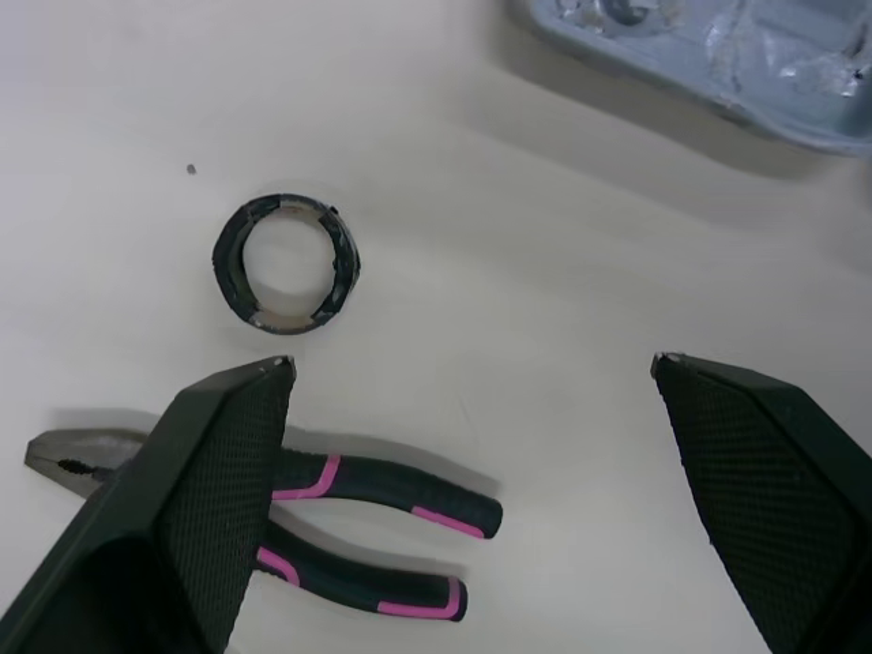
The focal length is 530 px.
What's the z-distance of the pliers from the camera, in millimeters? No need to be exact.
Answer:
177
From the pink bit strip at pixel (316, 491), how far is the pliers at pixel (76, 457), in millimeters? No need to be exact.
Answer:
82
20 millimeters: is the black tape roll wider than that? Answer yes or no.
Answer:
Yes
